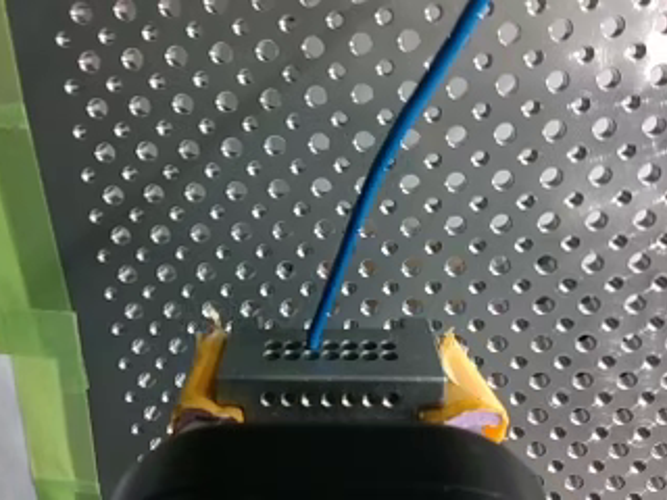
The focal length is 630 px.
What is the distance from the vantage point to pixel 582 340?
1.000ft

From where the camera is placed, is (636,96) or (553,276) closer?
(636,96)

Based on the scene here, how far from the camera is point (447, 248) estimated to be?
291mm

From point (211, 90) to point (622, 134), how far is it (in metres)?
0.176

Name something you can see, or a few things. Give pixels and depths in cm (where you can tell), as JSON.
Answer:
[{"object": "blue cable", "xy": [378, 165]}, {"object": "dark connector", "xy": [330, 369], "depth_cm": 11.4}]

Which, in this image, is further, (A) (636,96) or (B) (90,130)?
(B) (90,130)

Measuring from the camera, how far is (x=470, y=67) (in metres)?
0.264

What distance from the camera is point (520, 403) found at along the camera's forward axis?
12.31 inches

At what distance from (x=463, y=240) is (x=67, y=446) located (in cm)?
24.5

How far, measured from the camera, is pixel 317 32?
0.266 meters

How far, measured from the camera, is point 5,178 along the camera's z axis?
0.985 ft

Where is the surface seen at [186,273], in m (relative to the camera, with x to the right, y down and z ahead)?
(-0.072, 0.012, 0.307)

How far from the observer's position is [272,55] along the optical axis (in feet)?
0.891

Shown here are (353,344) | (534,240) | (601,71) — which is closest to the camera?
(353,344)

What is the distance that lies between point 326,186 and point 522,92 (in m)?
0.092

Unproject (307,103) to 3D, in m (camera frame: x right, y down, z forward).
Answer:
(-0.011, -0.064, 0.276)

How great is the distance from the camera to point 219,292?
30.9 centimetres

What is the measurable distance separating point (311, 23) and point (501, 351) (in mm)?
174
